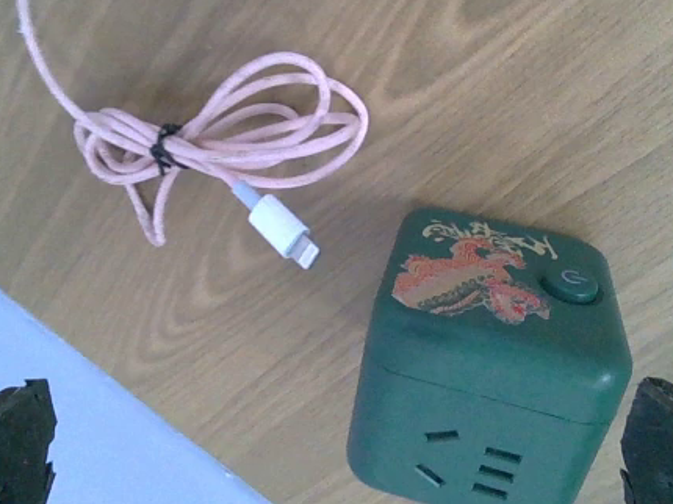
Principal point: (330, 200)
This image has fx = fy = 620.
How many millimetres is the dark green cube adapter from the camera along each axis? The axes are x right, y down, z forward; give signed x, y, z. [35, 34, 129]
